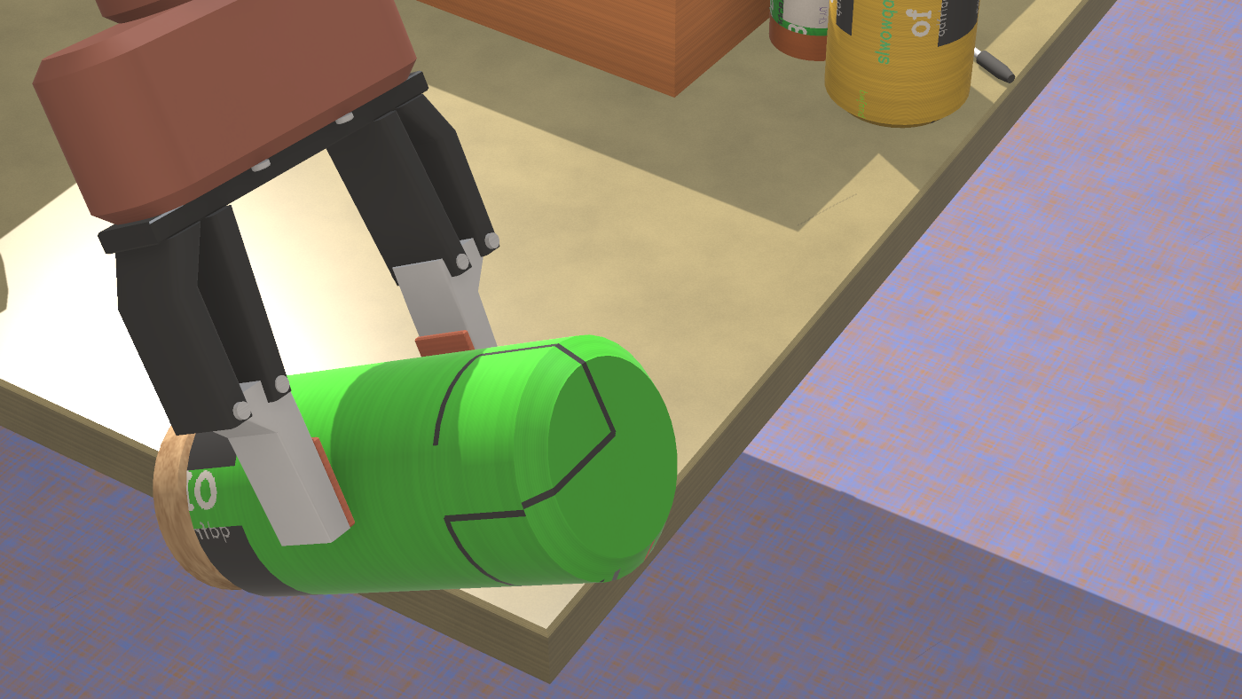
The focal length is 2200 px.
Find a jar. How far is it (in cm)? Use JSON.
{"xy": [445, 476], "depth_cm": 55.7}
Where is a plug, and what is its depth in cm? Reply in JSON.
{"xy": [994, 66], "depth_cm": 109.4}
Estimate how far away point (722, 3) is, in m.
1.09
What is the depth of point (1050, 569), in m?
1.84
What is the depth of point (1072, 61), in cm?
242.4
